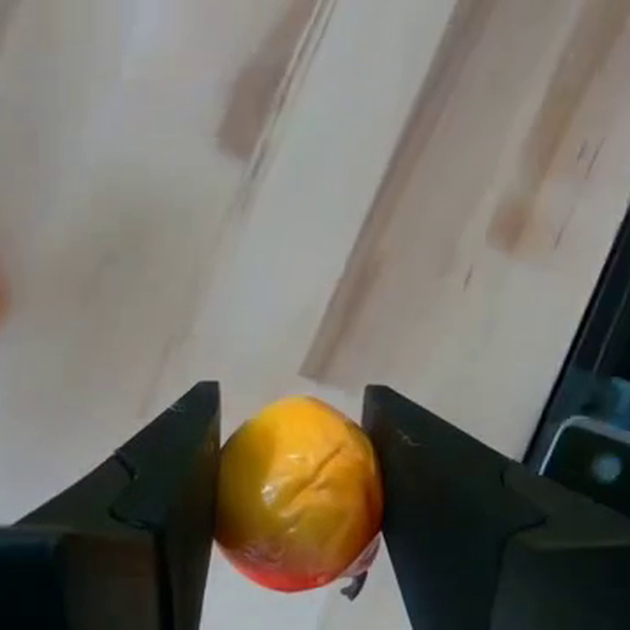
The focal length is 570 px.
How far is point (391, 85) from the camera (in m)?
0.191
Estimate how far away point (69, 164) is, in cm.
17.3
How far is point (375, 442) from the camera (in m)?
0.094
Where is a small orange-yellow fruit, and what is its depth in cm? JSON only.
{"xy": [298, 495], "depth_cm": 8.6}
